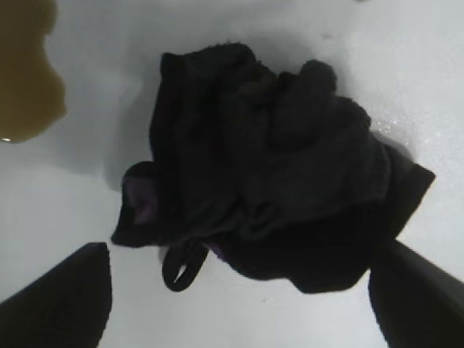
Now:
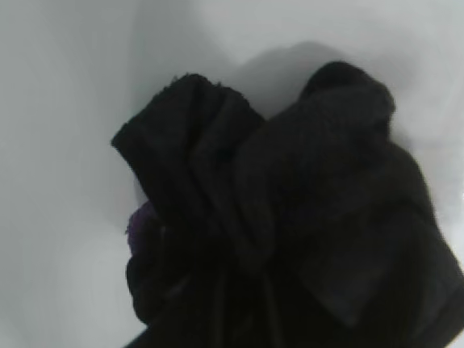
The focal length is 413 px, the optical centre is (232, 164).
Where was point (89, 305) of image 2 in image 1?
out of view
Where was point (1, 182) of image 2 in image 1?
out of view
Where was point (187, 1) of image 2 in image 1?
out of view
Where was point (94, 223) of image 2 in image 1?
out of view
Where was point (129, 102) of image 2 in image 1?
out of view
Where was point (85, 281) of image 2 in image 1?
out of view
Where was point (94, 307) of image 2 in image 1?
out of view
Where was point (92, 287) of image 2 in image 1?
out of view
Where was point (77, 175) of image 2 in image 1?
out of view
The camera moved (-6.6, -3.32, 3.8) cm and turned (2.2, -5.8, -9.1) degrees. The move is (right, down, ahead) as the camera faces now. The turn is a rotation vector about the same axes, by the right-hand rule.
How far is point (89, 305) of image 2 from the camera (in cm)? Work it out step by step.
In image 1: out of view, so can't triangulate
Depth ≈ 17.7 cm
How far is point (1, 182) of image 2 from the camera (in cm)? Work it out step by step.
In image 1: out of view, so can't triangulate
Depth ≈ 16.9 cm
